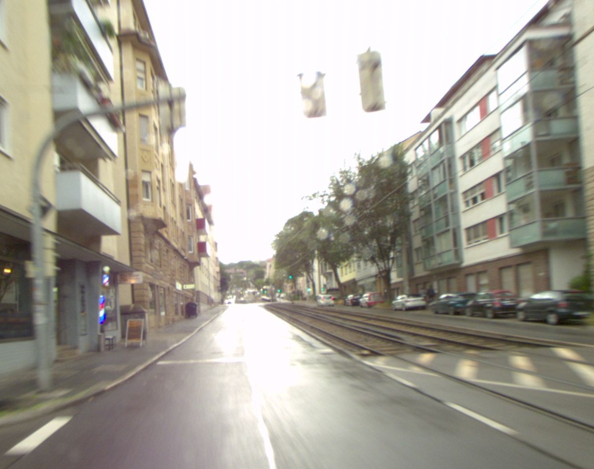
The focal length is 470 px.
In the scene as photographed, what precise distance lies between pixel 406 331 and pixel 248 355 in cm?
1037

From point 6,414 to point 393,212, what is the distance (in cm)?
3978

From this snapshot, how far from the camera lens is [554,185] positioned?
30.3m

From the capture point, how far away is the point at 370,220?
44.7 m

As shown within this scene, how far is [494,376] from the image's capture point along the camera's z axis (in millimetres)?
10027

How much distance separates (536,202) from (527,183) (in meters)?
2.19

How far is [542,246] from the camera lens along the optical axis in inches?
1220

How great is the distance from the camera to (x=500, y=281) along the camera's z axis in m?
35.4

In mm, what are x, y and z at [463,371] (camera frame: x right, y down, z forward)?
(3454, 3007, 10644)

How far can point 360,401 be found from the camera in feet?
26.9

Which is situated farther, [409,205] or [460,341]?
[409,205]

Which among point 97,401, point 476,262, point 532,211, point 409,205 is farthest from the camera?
point 409,205

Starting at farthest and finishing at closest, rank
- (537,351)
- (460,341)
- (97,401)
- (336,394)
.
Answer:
(460,341), (537,351), (336,394), (97,401)

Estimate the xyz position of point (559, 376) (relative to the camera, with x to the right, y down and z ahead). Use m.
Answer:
(4.88, 2.79, 9.80)

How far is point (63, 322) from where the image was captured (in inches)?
549

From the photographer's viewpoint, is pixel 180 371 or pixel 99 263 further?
pixel 99 263

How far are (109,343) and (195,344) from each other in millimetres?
3567

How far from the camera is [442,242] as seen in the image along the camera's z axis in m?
43.6

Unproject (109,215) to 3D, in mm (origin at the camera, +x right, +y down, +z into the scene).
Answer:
(-6078, -653, 14464)

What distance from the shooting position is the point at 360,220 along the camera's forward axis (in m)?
44.7

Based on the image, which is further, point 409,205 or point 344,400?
point 409,205

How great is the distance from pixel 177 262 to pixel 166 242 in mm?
6379

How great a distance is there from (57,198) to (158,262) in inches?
709
